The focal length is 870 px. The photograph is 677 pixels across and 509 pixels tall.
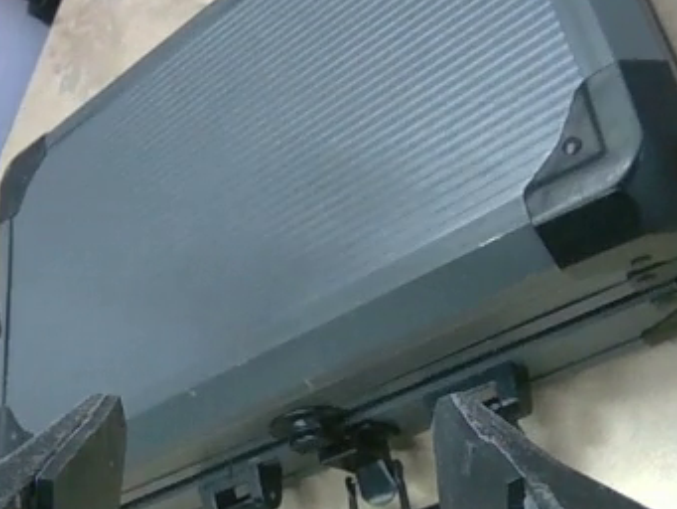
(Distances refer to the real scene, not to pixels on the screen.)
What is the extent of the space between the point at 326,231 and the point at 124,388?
0.378ft

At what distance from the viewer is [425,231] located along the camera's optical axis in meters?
0.29

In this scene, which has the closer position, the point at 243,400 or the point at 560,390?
the point at 243,400

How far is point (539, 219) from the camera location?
26.8 cm

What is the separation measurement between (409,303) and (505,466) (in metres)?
0.18

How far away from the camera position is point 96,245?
1.332 feet

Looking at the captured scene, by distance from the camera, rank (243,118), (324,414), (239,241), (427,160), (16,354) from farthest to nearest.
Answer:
(16,354), (243,118), (239,241), (324,414), (427,160)

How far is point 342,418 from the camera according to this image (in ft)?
1.09

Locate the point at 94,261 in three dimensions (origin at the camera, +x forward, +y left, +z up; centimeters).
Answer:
(40.4, 11.6, -0.4)

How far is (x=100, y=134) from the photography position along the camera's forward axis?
435mm

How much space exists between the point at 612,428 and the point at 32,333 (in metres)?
0.27

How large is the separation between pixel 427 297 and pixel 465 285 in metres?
0.01

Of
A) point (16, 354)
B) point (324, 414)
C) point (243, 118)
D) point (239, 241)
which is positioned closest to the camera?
point (324, 414)

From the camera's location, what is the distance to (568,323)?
300 millimetres

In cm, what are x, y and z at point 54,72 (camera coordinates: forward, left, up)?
(68.2, 22.5, 14.3)

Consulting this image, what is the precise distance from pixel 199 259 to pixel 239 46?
0.10m

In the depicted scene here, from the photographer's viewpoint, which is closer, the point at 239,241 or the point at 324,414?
the point at 324,414

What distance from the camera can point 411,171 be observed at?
1.009ft

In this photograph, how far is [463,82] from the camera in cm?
30.7

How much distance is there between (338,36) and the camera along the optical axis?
353 millimetres

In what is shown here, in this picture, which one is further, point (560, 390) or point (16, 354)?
point (16, 354)

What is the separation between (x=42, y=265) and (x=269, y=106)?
15.2cm

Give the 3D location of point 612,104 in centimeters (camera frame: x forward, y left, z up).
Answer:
(26.8, -8.2, 4.4)
